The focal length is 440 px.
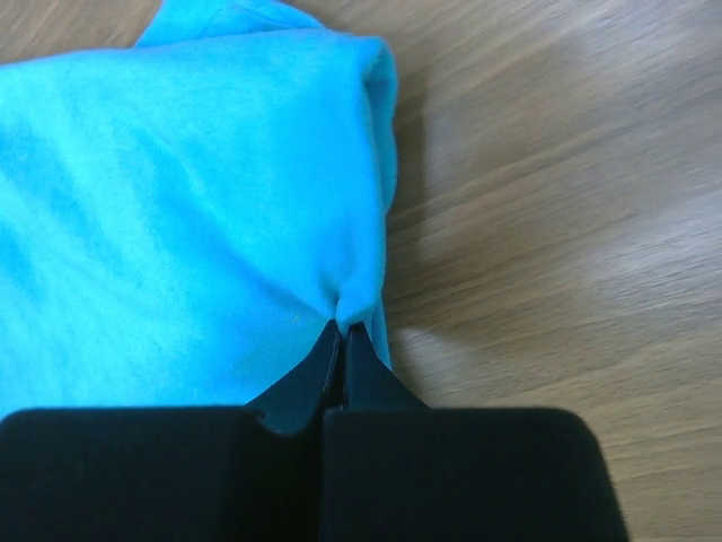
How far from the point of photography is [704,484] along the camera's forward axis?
0.141m

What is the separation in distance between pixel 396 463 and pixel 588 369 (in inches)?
5.09

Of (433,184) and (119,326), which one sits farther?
(119,326)

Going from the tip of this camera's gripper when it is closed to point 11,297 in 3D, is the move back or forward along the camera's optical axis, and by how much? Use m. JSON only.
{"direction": "forward", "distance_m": 0.046}

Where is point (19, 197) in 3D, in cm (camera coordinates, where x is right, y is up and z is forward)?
(-13.5, 3.0, 17.2)

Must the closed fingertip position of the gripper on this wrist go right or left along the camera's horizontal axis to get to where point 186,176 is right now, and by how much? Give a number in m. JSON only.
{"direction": "left", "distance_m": 0.053}

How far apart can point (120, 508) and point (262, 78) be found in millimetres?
120

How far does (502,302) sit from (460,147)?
50 mm

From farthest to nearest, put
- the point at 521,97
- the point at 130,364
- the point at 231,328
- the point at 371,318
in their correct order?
the point at 130,364 → the point at 231,328 → the point at 371,318 → the point at 521,97

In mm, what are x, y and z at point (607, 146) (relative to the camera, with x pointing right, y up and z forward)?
(64, 34, 116)

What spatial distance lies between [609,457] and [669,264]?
2.75 inches

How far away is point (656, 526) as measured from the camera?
0.498 feet

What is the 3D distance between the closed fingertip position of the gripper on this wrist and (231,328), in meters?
0.045

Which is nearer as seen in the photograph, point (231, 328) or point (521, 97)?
point (521, 97)

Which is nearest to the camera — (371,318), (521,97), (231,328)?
(521,97)

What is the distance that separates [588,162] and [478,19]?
48 millimetres

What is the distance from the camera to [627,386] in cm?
13.7

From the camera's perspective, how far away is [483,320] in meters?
0.144

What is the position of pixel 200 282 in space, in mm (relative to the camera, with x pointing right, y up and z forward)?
(-59, -3, 160)

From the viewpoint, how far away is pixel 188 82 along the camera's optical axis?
13.3 cm

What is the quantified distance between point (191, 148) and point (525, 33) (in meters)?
0.104

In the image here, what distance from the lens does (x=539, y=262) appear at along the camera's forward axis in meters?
0.132

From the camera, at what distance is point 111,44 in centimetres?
14.9

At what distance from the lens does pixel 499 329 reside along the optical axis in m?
0.144

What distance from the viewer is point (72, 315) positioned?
7.39 inches

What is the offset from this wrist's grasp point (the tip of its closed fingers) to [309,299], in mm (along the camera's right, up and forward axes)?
(-12, 11, 1)
